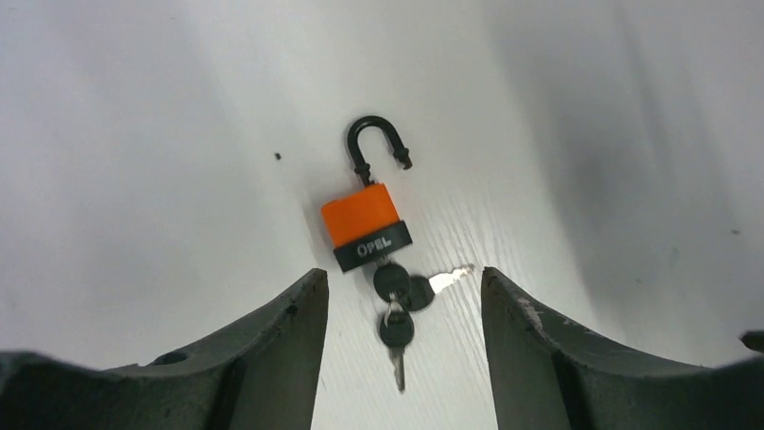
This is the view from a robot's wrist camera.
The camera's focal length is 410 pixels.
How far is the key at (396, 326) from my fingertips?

~0.123 metres

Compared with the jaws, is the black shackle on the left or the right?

left

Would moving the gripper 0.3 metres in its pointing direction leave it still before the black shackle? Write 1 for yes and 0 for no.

0

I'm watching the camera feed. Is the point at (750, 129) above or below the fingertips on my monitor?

above

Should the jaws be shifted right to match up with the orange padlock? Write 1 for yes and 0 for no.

0

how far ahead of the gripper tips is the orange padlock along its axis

~0.072 metres

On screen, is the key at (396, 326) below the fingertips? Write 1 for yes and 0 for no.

1

